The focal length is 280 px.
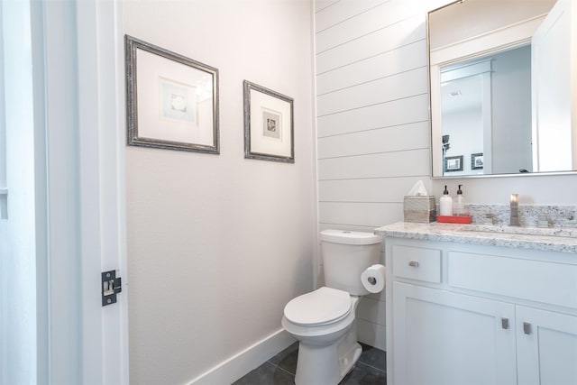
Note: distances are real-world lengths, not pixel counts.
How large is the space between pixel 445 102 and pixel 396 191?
60 cm

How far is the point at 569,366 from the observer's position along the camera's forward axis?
3.27ft

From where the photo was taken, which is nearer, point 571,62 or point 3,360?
point 3,360

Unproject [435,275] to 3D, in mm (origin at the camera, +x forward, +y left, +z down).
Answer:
(1257, -652, 369)

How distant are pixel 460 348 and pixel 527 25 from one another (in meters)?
1.61

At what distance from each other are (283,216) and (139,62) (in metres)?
1.23

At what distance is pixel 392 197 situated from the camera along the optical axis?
187 centimetres

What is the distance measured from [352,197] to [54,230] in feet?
5.90

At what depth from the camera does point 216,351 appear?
1576 millimetres

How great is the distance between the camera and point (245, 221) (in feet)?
5.70

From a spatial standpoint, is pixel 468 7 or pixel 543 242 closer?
pixel 543 242

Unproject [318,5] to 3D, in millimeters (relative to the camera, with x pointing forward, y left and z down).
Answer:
(2227, -238, -1471)

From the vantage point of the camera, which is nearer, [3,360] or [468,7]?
[3,360]

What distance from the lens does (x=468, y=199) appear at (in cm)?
161

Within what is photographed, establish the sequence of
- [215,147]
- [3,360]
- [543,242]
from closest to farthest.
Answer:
[3,360] < [543,242] < [215,147]

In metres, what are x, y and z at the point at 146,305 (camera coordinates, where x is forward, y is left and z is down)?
(1.29, 0.65, 0.51)

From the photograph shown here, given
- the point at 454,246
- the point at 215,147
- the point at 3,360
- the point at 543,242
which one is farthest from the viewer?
the point at 215,147

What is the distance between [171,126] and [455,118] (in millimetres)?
1565

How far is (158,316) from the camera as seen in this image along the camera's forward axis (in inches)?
52.4

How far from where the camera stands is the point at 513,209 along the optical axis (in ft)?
4.71

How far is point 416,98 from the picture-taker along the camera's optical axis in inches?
69.8

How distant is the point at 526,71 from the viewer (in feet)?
4.73

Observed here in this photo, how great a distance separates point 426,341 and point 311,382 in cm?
65
